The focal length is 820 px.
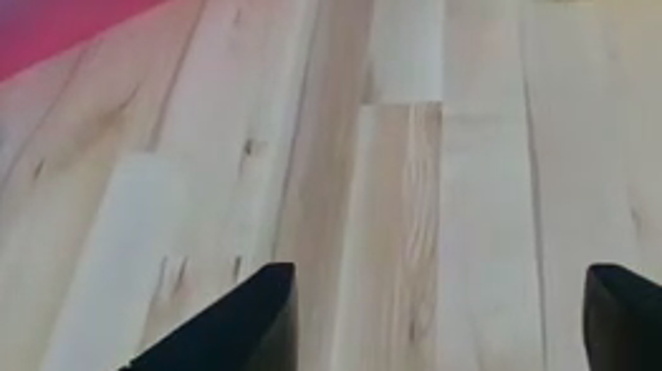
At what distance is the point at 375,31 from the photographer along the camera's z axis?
1.586 feet

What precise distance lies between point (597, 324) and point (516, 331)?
24.6 centimetres

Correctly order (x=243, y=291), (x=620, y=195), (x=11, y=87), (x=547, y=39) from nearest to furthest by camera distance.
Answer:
1. (x=243, y=291)
2. (x=620, y=195)
3. (x=547, y=39)
4. (x=11, y=87)

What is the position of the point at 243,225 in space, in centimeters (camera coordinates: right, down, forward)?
(-4.2, 1.9, 40.2)

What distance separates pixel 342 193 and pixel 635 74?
0.167 m

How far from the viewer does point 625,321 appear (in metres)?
0.090

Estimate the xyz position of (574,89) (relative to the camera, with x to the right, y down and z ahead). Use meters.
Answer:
(0.128, -0.051, 0.423)

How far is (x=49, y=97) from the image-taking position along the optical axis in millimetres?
495

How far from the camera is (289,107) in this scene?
1.485 ft

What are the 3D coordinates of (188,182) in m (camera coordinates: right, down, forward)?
(-0.073, -0.002, 0.427)

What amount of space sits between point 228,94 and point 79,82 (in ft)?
0.325

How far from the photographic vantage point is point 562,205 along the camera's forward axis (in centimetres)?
37.6

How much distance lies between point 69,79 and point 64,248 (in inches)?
5.30

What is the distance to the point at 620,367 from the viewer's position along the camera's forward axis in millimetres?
92

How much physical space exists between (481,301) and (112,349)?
164 mm

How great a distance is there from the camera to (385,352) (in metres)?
0.343

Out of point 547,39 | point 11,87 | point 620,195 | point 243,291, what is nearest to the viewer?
point 243,291

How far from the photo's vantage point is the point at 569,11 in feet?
1.526

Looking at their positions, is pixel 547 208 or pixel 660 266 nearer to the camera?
pixel 660 266

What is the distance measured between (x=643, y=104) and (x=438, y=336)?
0.167 m

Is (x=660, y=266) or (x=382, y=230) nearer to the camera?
(x=660, y=266)

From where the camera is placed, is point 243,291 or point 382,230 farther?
point 382,230

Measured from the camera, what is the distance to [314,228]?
39.3 centimetres
